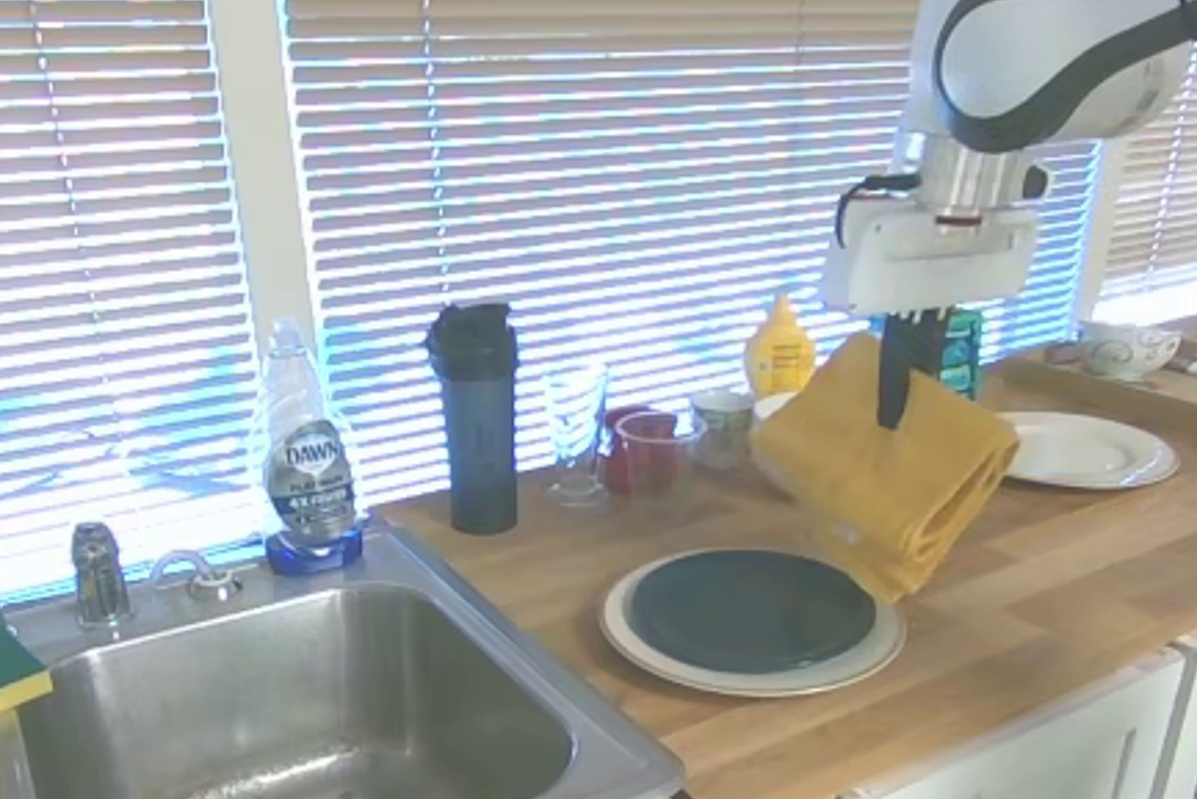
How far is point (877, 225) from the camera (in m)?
0.77
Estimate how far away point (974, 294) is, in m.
0.85
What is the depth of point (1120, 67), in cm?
61.0
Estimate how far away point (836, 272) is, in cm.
79.6
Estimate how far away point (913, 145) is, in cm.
78.2
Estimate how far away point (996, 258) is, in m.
0.85
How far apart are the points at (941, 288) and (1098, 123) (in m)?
0.17
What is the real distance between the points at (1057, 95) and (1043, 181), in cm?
20.8
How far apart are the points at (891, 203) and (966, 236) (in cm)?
7.8
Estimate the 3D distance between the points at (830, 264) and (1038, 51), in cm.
20.5
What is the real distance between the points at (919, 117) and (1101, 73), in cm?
17.7
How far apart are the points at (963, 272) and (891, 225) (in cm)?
9.5
